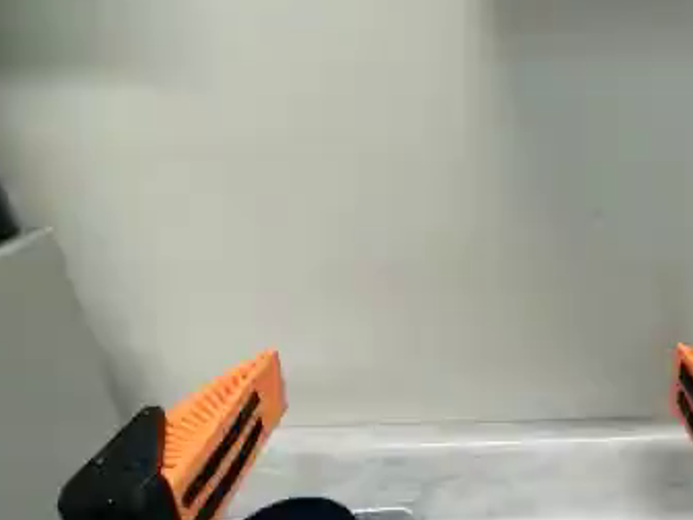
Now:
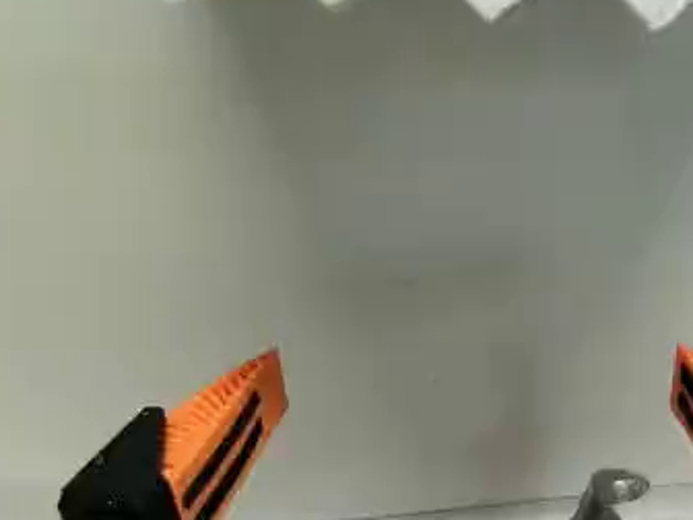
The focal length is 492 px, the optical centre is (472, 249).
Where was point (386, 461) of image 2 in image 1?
[564, 366]
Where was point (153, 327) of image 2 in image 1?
[414, 242]
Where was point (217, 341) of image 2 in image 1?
[456, 255]
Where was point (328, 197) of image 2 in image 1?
[549, 143]
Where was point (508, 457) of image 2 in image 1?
[662, 370]
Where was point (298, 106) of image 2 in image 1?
[537, 76]
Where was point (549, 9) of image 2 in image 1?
out of view
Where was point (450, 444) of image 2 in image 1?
[616, 355]
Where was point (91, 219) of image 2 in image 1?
[389, 160]
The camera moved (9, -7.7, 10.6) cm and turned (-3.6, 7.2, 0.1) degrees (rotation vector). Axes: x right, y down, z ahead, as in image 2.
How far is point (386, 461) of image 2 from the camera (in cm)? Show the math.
Same point in image 1: (564, 366)
Lens distortion: small
Corrected for the turn = (564, 366) rotated by (3.6, -7.2, -0.1) degrees = (501, 332)
Shift in y = 332 - 461 = -129 px
Pixels from centre = 332 - 249 = 83 px
Depth = (focal length · move down - pixels from centre · move ahead) / shift = (492 · (-7.7) - 83 · 10.6) / (-129) = (-3788.4 - 879.8) / (-129) = -4668.2 / (-129) = 36.2 cm
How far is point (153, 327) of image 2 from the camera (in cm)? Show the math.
Same point in image 1: (414, 242)
Lens distortion: small
Corrected for the turn = (414, 242) rotated by (3.6, -7.2, -0.1) degrees = (350, 211)
Shift in x = 350 - 153 = 197 px
Pixels from centre = 350 - 472 = -122 px
Depth = (focal length · move right - pixels from centre · move ahead) / shift = (492 · 9 - (-122) · 10.6) / 197 = (4428 - (-1293.2)) / 197 = 5721.2 / 197 = 29.0 cm
